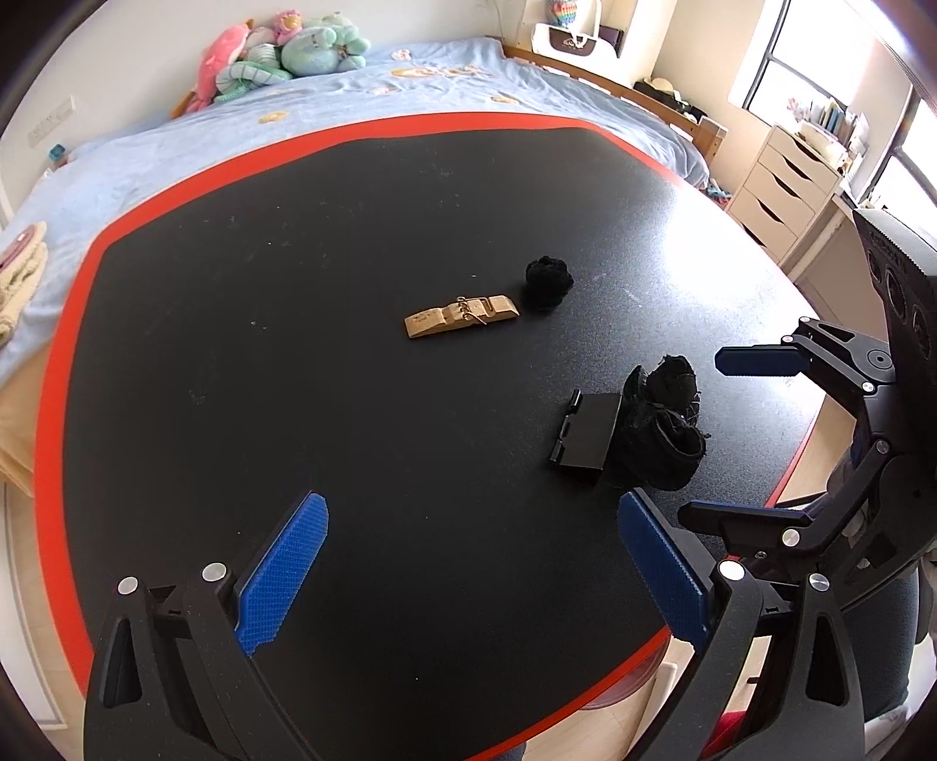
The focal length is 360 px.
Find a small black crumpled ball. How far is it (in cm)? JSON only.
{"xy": [547, 283], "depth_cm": 18.8}
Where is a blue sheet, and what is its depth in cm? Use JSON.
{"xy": [328, 105], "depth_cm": 52.9}
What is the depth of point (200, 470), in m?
0.127
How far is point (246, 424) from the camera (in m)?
0.142
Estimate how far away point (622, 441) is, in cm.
14.8
